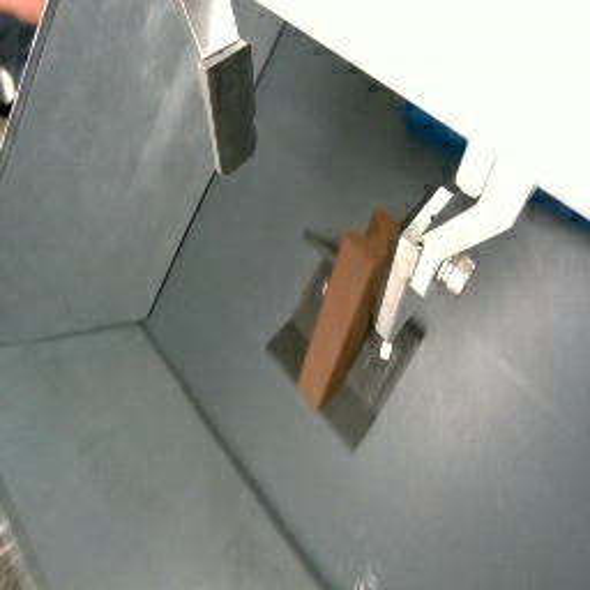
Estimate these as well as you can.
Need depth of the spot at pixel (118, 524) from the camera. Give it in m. Around 0.388 meters.
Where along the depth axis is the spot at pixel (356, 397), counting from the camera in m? Around 0.365 meters.
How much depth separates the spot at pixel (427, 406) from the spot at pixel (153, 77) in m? Around 0.061 meters.
